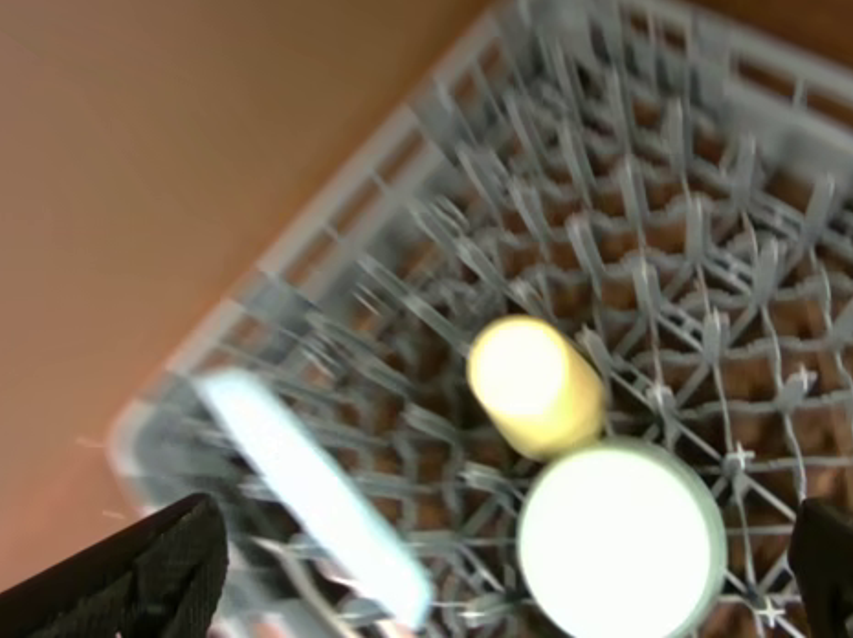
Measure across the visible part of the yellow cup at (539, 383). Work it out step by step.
True size: about 5.9 cm
Endpoints: (493, 418), (578, 354)
Size in pixels = sqrt((578 - 493)^2 + (418 - 354)^2) = 106 px
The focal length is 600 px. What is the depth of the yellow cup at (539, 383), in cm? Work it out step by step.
Distance from the camera = focal length * true size / size in pixels = 600 * 5.9 / 106 = 33.4 cm
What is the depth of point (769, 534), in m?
0.354
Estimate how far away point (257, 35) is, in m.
0.460
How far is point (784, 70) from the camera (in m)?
0.370
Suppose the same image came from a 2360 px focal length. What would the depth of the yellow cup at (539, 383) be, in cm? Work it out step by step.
Distance from the camera = focal length * true size / size in pixels = 2360 * 5.9 / 106 = 131.4 cm
